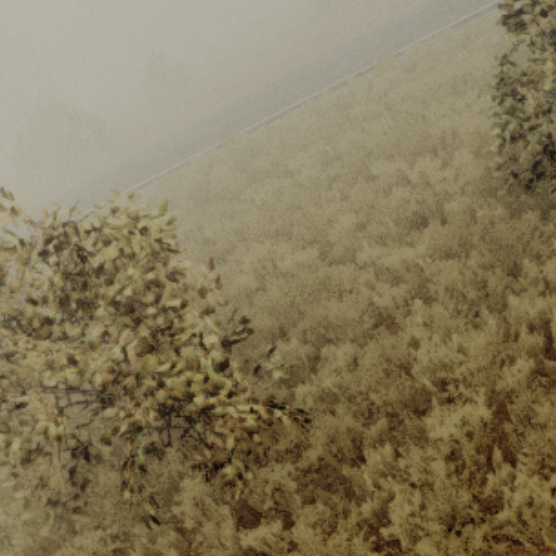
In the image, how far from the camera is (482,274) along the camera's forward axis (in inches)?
244

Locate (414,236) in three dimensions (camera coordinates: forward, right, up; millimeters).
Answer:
(7746, 1808, 519)

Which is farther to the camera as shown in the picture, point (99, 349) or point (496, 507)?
point (99, 349)

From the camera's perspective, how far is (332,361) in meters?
5.87

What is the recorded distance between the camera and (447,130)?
9.71 meters

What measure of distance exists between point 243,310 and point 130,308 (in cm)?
294

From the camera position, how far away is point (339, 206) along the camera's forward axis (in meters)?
9.25

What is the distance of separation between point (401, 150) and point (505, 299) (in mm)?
4600

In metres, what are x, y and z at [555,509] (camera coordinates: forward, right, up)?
(3.59, 1.79, -1.50)

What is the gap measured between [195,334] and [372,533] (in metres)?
2.04

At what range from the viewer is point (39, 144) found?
109 feet

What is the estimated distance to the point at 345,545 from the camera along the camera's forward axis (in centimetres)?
377

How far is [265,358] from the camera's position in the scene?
6.20m

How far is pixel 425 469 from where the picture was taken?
445cm

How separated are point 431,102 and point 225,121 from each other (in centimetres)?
1062

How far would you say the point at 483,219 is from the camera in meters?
7.01

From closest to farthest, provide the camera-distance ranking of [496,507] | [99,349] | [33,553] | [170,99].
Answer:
[496,507], [99,349], [33,553], [170,99]

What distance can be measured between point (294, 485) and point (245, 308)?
10.9 feet

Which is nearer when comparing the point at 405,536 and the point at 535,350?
the point at 405,536

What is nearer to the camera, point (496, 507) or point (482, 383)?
point (496, 507)

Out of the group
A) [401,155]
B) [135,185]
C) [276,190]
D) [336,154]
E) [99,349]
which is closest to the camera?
[99,349]

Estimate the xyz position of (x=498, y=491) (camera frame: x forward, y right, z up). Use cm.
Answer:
(393, 155, -150)

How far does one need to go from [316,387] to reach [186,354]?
169 cm
